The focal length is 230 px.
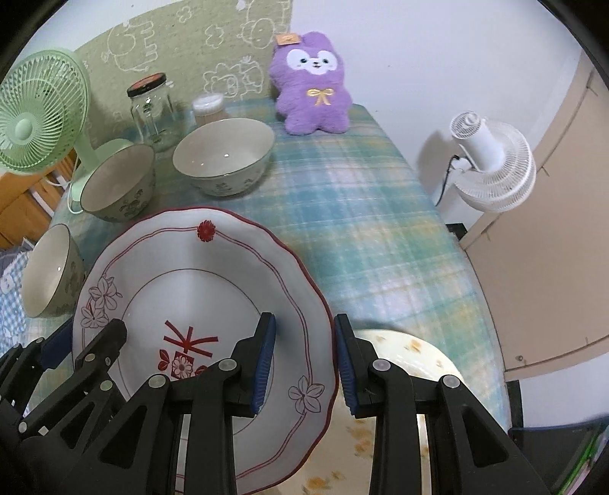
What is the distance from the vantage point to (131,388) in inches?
4.29

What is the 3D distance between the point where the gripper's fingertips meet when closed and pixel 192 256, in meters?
0.081

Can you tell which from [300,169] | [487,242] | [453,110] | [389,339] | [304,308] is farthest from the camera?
[487,242]

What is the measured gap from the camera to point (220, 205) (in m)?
0.285

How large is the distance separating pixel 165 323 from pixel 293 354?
0.285 ft

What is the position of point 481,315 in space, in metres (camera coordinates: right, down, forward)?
(0.230, 0.071, 0.232)

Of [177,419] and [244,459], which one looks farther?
[244,459]

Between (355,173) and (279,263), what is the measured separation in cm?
26.1

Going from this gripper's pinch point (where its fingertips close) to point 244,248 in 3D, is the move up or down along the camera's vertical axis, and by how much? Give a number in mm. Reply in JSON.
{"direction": "up", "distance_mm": 43}

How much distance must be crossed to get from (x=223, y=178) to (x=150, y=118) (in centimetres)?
22.0

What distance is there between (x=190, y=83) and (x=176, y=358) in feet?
1.648

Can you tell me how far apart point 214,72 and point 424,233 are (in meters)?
0.487

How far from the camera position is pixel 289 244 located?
0.862 ft

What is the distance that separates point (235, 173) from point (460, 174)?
60.1cm

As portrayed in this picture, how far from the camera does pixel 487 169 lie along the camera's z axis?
0.435 meters

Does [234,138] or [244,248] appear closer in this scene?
[244,248]

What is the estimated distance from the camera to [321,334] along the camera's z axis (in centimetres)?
10.8

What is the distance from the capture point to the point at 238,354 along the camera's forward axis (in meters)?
0.085

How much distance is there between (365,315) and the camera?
229 mm

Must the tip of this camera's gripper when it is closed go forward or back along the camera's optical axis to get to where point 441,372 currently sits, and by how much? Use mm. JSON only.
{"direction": "forward", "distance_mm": 26}

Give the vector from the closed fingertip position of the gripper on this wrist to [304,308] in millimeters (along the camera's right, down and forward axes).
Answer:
(0, -13, -15)

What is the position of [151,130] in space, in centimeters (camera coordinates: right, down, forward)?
(-25.4, -21.8, 28.8)

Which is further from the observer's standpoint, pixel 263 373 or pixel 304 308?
pixel 304 308

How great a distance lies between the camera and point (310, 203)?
293mm

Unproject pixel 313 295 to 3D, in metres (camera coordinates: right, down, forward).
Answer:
(0.005, 0.017, 0.115)

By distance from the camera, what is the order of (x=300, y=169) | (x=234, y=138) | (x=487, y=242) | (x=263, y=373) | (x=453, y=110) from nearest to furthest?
(x=263, y=373), (x=234, y=138), (x=300, y=169), (x=453, y=110), (x=487, y=242)

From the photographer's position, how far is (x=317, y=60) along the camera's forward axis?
291 millimetres
